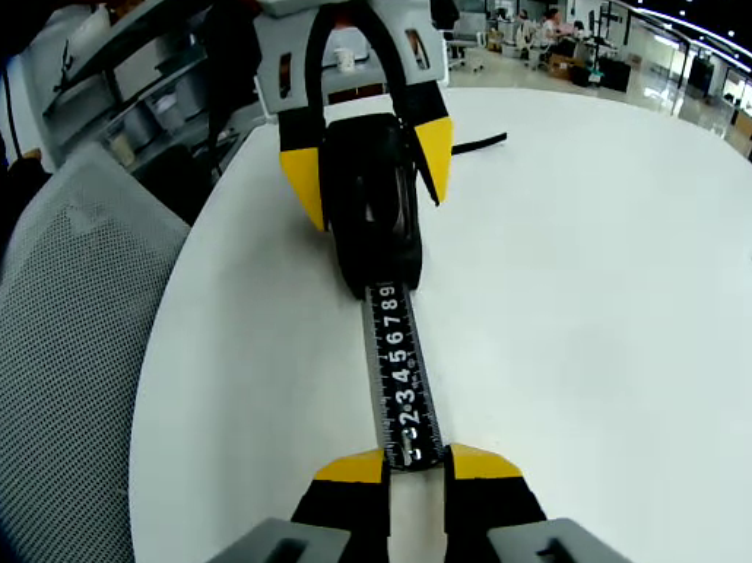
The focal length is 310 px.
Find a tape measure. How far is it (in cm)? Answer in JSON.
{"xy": [413, 447], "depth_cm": 11.0}
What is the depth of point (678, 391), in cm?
12.8
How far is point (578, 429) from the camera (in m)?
0.126
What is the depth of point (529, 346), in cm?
15.4
